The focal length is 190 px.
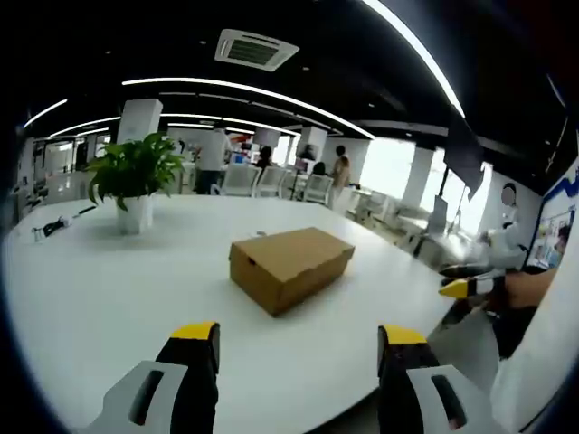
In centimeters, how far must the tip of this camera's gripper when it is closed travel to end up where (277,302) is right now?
21.6

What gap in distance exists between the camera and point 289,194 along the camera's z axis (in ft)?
14.05

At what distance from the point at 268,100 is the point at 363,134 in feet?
9.41

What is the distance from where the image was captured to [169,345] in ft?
0.22

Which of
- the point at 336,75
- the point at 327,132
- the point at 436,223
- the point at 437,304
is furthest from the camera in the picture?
the point at 327,132

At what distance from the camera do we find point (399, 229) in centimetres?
420.4

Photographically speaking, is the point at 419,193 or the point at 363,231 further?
the point at 419,193

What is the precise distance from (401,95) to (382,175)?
2.48 meters

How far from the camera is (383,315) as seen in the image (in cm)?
40.5

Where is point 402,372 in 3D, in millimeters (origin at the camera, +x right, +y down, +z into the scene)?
(43, 57, 55)

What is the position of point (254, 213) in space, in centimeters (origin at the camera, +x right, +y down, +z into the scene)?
(-21.7, -10.2, 91.1)

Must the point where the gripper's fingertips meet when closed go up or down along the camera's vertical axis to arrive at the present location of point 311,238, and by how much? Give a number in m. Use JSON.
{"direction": "up", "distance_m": 0.041}

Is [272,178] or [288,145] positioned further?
[288,145]

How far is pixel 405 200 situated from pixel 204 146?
4505 millimetres

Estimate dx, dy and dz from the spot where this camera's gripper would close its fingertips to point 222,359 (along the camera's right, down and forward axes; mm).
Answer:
(-114, 138, 102)

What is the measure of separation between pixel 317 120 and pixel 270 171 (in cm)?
373.4

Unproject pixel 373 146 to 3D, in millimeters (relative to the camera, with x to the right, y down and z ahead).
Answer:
(2167, -2572, 4879)

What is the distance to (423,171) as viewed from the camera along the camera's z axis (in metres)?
3.82

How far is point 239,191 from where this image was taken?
234.3 cm

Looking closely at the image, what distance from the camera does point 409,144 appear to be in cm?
402.7

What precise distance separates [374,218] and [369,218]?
0.12 metres

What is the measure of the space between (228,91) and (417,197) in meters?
5.45

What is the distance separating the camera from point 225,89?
345.9cm

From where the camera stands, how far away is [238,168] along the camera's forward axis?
2.17 m

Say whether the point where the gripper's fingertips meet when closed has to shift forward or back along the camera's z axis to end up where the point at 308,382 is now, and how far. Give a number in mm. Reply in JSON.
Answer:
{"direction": "forward", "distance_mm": 98}

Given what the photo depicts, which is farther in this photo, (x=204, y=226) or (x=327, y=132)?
(x=327, y=132)

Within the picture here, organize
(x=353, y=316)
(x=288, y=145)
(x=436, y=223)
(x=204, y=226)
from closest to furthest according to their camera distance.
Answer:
(x=353, y=316)
(x=204, y=226)
(x=436, y=223)
(x=288, y=145)
